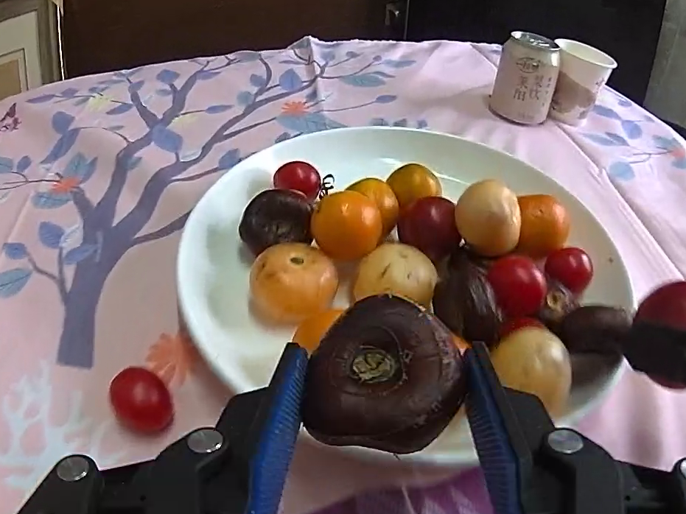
- So which is further, the dark fruit @ (383, 385) or the white plate?
- The white plate.
- At what distance from the camera does the small red tomato @ (141, 402) appear?
- 17 cm.
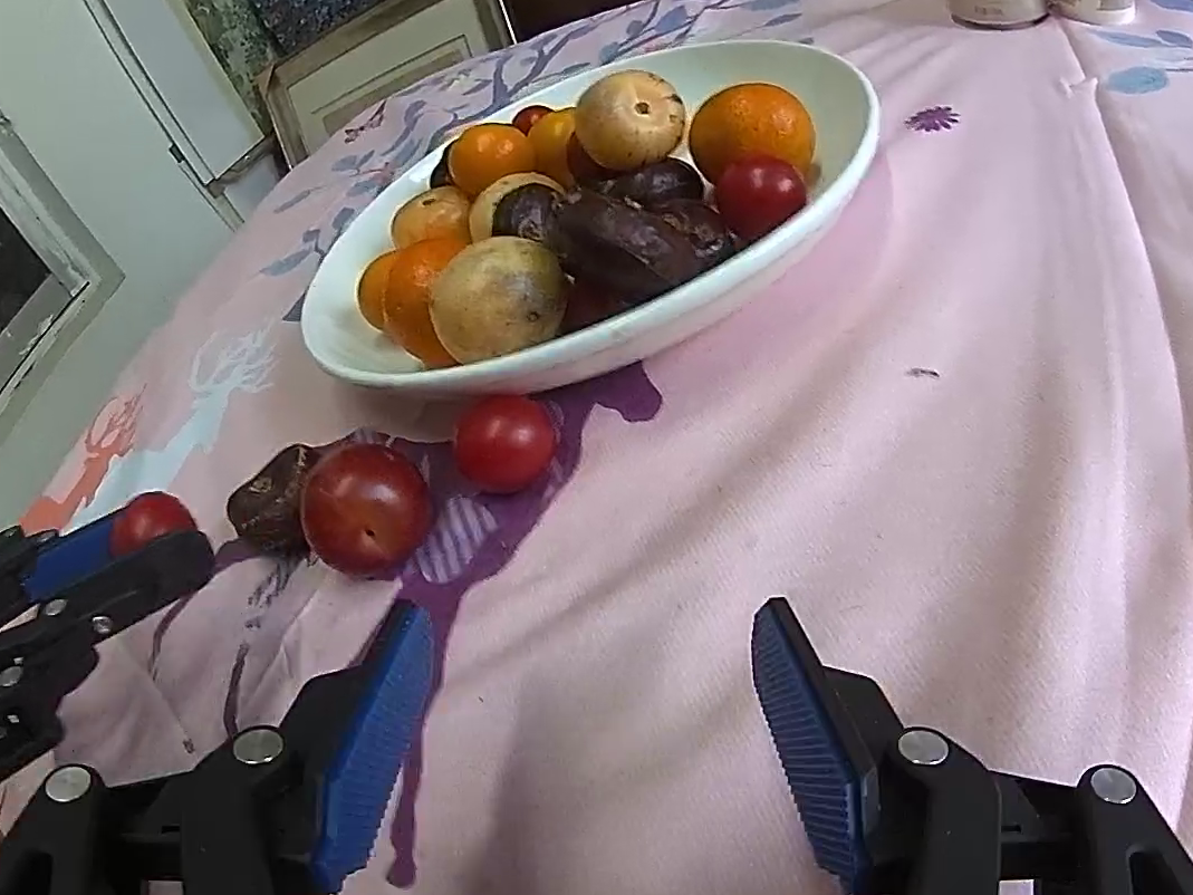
- At what distance from the camera does the white plate appear?
- 18 cm.
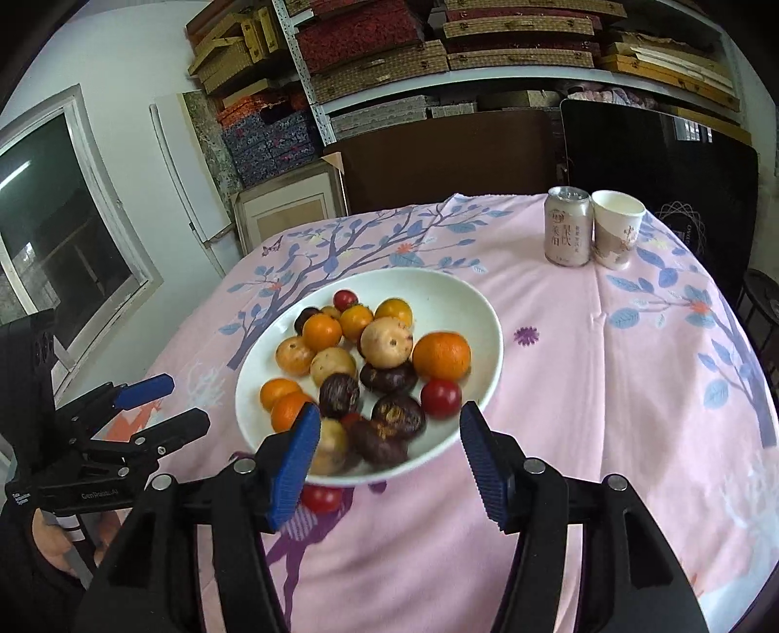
- At what distance from the camera does the dark brown fruit @ (396, 409) appear?
- 21 cm.
